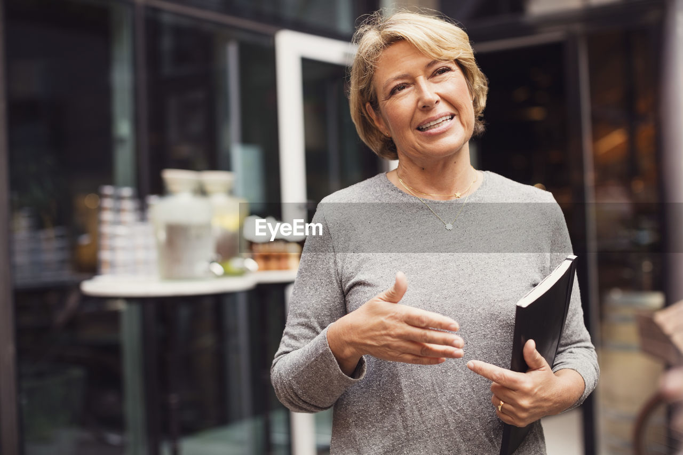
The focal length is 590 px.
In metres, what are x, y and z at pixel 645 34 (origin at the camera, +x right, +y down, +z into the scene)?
(1.67, -1.06, 3.22)

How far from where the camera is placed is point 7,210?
260 cm

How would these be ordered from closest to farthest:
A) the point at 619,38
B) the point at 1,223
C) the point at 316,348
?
1. the point at 316,348
2. the point at 1,223
3. the point at 619,38

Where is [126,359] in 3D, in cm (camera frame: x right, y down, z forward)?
(-116, 71, 316)

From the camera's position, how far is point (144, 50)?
320cm

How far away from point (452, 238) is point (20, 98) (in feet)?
8.89

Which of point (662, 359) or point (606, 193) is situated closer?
point (662, 359)

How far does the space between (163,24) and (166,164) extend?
2.52 ft

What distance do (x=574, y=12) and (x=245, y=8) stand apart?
1.72 meters

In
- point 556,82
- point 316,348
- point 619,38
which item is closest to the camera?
point 316,348

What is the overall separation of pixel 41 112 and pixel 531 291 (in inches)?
114

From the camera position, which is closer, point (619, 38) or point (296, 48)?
point (296, 48)

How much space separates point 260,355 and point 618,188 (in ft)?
8.96

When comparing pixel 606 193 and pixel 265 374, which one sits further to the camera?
pixel 606 193

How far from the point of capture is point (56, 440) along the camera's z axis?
9.95 ft

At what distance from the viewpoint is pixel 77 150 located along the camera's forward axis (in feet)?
10.2

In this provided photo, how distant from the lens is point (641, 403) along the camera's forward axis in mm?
3354

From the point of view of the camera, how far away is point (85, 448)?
3127mm

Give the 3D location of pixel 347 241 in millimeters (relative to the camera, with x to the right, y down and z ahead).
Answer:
(10, 24, 987)

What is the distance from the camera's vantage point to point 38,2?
117 inches

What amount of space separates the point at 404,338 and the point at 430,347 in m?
0.04

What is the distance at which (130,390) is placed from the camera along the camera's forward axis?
3.16 m

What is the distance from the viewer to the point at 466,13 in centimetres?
319
